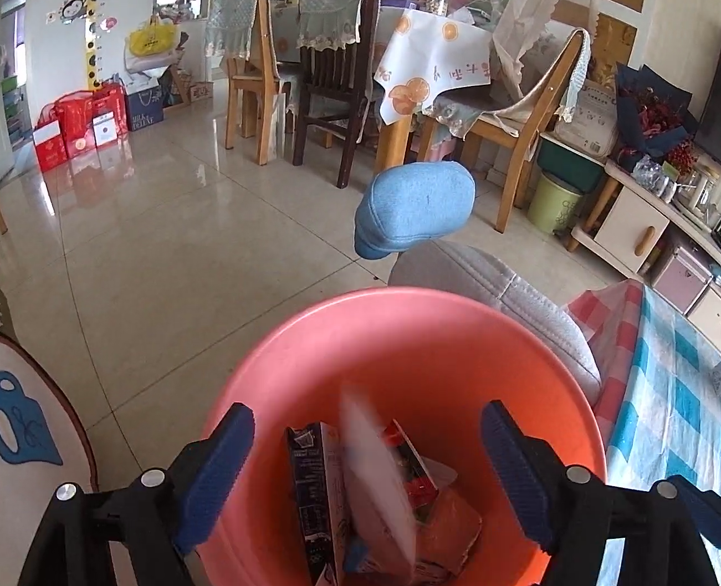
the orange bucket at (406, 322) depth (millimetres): 218
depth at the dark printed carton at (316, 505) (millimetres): 206
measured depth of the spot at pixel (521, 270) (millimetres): 1143
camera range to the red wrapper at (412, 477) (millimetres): 247
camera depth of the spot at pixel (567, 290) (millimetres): 1102
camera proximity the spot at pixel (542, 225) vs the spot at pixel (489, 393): spot at pixel (489, 393)
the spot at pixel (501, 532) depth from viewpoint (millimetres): 202
